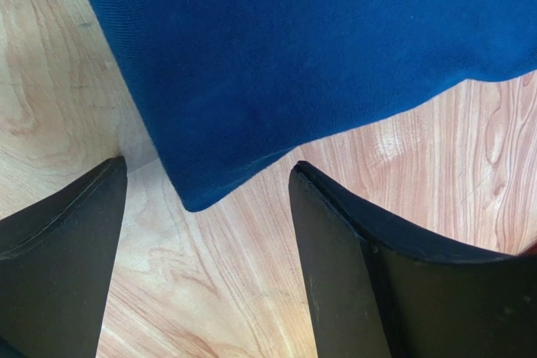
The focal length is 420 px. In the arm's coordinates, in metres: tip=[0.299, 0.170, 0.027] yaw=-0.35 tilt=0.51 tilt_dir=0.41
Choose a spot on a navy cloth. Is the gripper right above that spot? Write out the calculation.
Navy cloth: pixel (301, 5)
Where the gripper would land: (206, 169)
Gap right in the image ≈ 0.024 m
Gap up in the image ≈ 0.059 m
Image right, in the arm's axes = (cos(yaw), sin(yaw)) = (cos(-0.35), sin(-0.35)) = (0.939, -0.343)
Image up, in the arm's axes = (-sin(yaw), cos(yaw)) = (0.343, 0.939)
Move = gap right × image right + gap up × image up = 0.024 × (0.939, -0.343) + 0.059 × (0.343, 0.939) = (0.043, 0.047) m
Goal = tip + move = (0.299, 0.170) + (0.043, 0.047) = (0.342, 0.217) m
Distance to move = √(0.043² + 0.047²) = 0.064 m
Lined up (within 0.02 m)? 0.064 ≥ 0.02, so no
